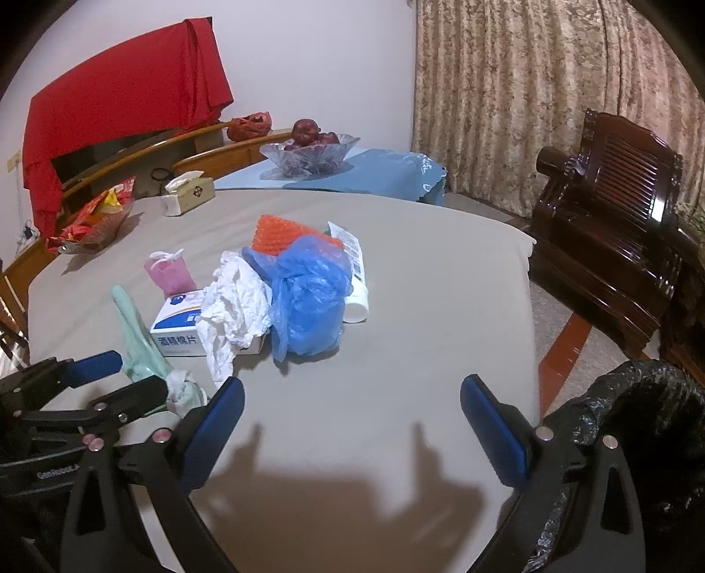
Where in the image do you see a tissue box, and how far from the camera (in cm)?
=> x=190, y=191, 51.0 centimetres
